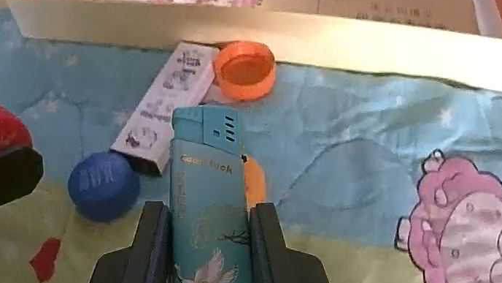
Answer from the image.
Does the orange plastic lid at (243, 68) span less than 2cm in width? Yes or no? No.
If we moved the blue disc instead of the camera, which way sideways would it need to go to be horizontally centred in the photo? Right.
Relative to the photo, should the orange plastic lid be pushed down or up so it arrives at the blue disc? Down.
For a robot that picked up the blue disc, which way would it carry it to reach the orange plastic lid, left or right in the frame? Right.
